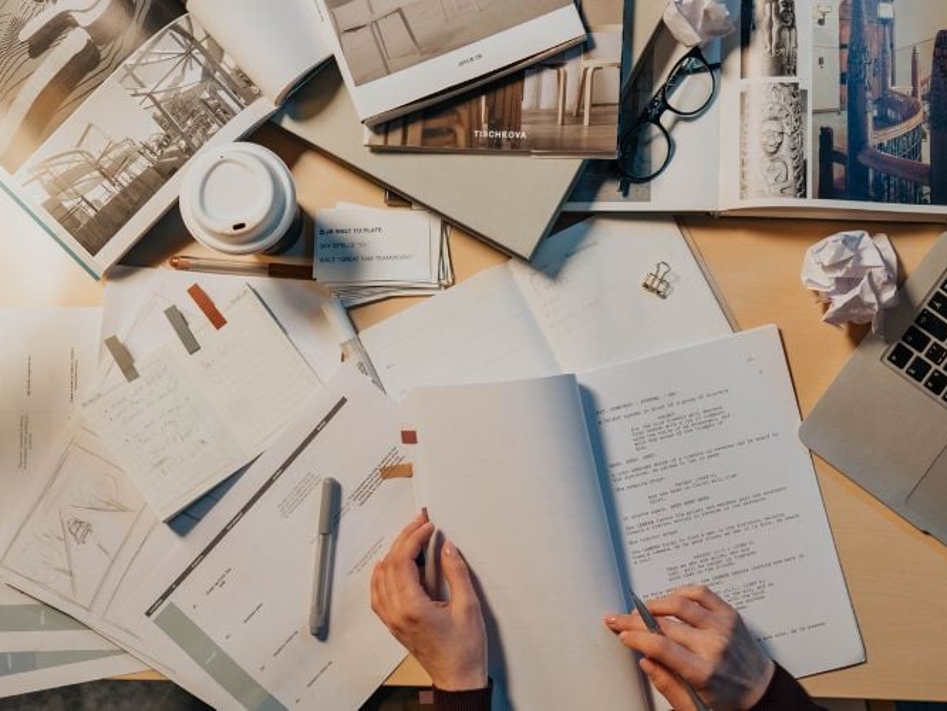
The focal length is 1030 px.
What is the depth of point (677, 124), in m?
0.901
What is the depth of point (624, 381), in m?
0.890
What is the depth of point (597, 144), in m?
0.865
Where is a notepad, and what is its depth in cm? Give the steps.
Pixel: (202, 404)
Endpoints: (122, 468), (283, 334)
Apparent size = sqrt((283 - 122)**2 + (468 - 334)**2) = 209 px
True size ~ 17.8 cm
Depth = focal length * true size / apparent size = 1030 * 17.8 / 209 = 87.7 cm
